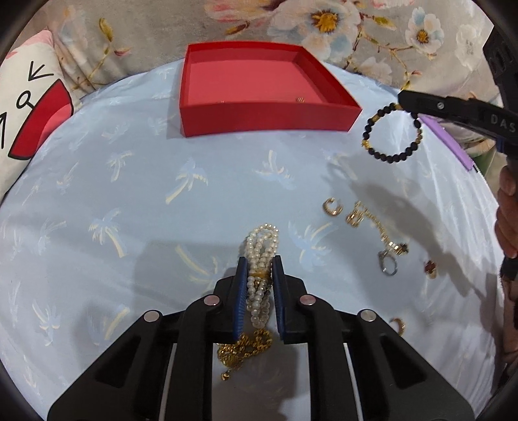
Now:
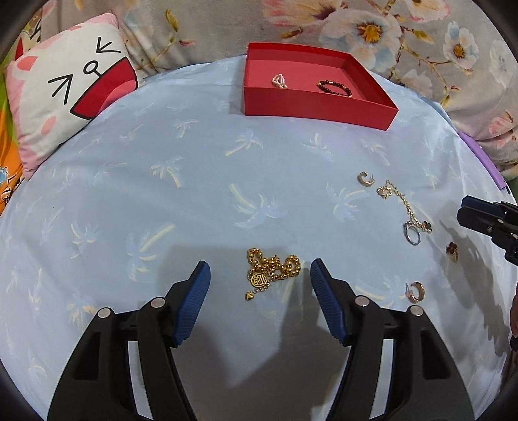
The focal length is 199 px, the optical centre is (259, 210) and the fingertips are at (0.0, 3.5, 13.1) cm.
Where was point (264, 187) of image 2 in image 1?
[214, 241]
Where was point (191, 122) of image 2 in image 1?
[127, 155]
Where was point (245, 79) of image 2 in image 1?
[181, 95]
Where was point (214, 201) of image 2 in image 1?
[162, 272]
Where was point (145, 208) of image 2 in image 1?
[94, 286]
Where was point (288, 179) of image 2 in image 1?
[242, 226]
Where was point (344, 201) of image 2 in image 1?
[311, 243]
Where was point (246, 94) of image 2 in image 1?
[184, 116]
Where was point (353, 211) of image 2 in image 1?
[322, 255]
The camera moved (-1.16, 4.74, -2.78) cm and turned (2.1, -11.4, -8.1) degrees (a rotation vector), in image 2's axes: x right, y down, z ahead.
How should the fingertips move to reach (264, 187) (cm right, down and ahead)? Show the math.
Match in image 1: (214, 241)
Lens distortion: small
Without the rotation = (214, 241) rotated by (-2.1, 11.4, 8.1) degrees = (250, 244)
Shift in y = 244 - 187 = 57 px
Pixels from centre = 244 - 210 = 34 px
Depth = (focal length * move down - pixels from centre * move ahead) / shift = (199 * 4.74 - 34 * (-2.78)) / 57 = (943.26 - (-94.52)) / 57 = 1037.78 / 57 = 18.2 cm
Right of the camera = (x - centre x) * depth / focal length = (264 - 259) * 18.2 / 199 = 0.5 cm
Down from the camera = (y - centre y) * depth / focal length = (187 - 210) * 18.2 / 199 = -2.1 cm
From the fingertips = (right, down, depth) - fingertips = (0.5, -2.1, 18.2) - (0.0, 3.5, 13.1) = (0.5, -5.6, 5.1) cm
Would closing now pinch that exact spot? no
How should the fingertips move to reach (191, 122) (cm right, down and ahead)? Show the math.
Match in image 1: (127, 155)
Lens distortion: large, but it has little effect on this depth
Without the rotation = (127, 155) rotated by (-2.1, 11.4, 8.1) degrees = (186, 154)
Shift in y = 154 - 122 = 32 px
Pixels from centre = 154 - 210 = -56 px
Depth = (focal length * move down - pixels from centre * move ahead) / shift = (199 * 4.74 - (-56) * (-2.78)) / 32 = (943.26 - 155.68) / 32 = 787.58 / 32 = 24.6 cm
Right of the camera ~ -9.3 cm
Down from the camera ~ -12.2 cm
From the fingertips = (right, down, depth) - fingertips = (-9.3, -12.2, 24.6) - (0.0, 3.5, 13.1) = (-9.3, -15.7, 11.5) cm
Would closing now pinch that exact spot? no
